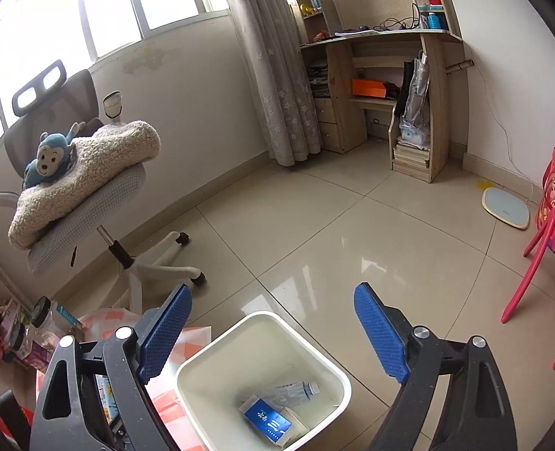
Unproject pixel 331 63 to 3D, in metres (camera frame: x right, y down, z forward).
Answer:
(0.307, -0.917, 1.026)

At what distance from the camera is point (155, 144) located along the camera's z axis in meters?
0.530

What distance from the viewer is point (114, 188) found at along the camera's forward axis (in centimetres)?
45.7

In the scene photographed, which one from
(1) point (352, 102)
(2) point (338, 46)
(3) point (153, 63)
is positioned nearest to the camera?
(3) point (153, 63)

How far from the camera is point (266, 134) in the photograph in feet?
4.129

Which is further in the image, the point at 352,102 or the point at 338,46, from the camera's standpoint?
the point at 352,102

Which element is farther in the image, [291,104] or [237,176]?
[237,176]

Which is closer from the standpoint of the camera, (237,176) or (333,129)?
(333,129)

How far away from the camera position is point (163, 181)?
1.179 m

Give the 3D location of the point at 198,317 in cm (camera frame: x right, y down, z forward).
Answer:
(-27.3, 31.6, 70.5)

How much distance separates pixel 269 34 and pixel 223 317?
1288 millimetres

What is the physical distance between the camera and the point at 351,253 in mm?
754

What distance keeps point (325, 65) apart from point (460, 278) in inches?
49.93

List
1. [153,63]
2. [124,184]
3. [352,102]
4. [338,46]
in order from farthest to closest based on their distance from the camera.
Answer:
[352,102] > [338,46] > [153,63] > [124,184]

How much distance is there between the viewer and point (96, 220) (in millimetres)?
433

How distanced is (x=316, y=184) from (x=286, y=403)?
98.8 cm

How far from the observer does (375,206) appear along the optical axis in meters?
0.898

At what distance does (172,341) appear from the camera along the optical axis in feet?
0.275

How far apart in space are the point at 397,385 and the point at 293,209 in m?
0.825

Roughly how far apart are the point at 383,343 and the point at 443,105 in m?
1.170

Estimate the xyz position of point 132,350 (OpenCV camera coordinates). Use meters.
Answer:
(-0.054, 0.047, 0.062)

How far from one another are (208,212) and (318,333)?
2.978 ft

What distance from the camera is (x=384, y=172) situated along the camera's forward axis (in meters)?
1.077
